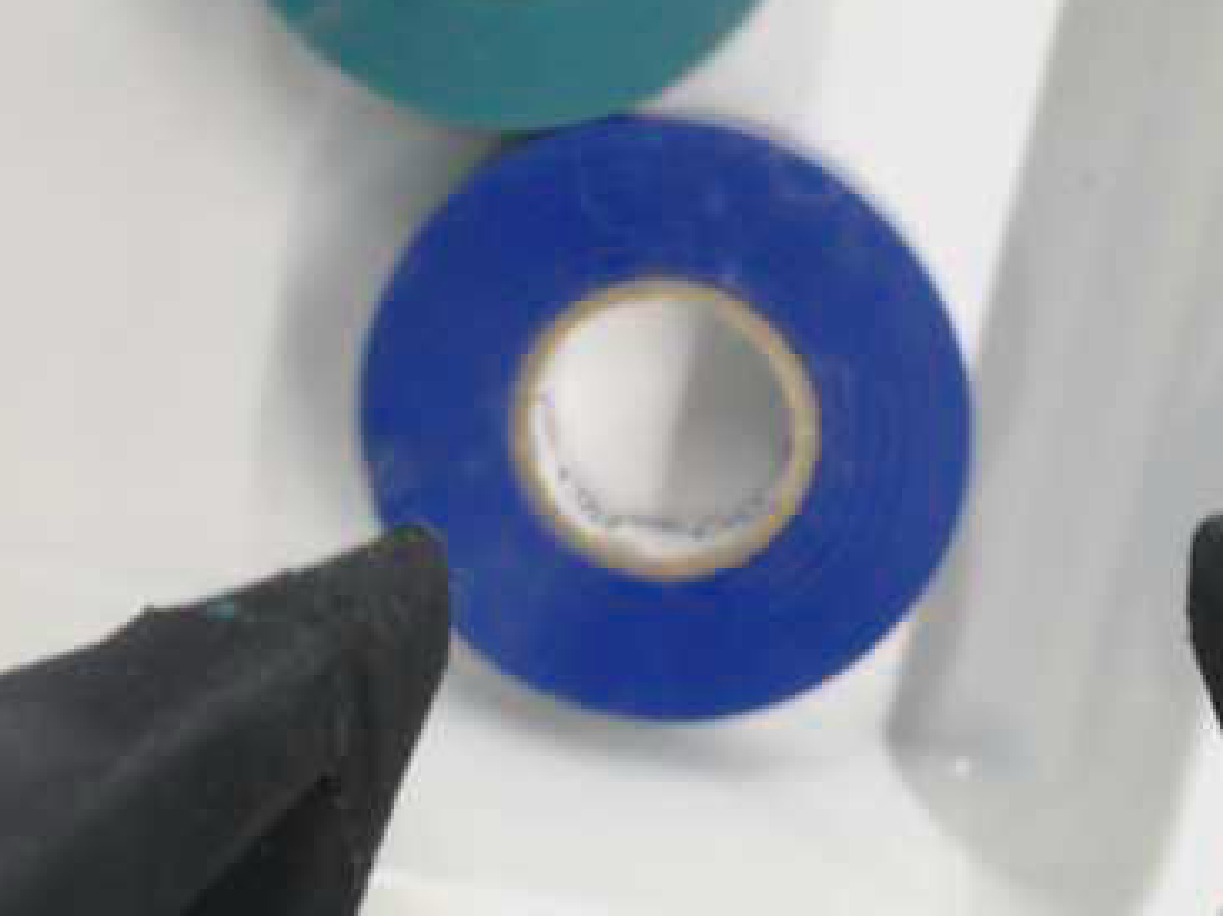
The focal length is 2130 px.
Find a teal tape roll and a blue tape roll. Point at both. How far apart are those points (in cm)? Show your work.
Teal tape roll: at (492, 45), depth ≈ 24.8 cm
Blue tape roll: at (596, 212), depth ≈ 25.3 cm
Difference across the image ≈ 2.2 cm
Depth difference = 25.3 - 24.8 = 0.5 cm
Total distance = √(difference across the image² + depth difference²) = √(2.2² + 0.5²) = 2.3 cm
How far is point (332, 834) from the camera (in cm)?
14.2
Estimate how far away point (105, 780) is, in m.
0.105
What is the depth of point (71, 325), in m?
0.278
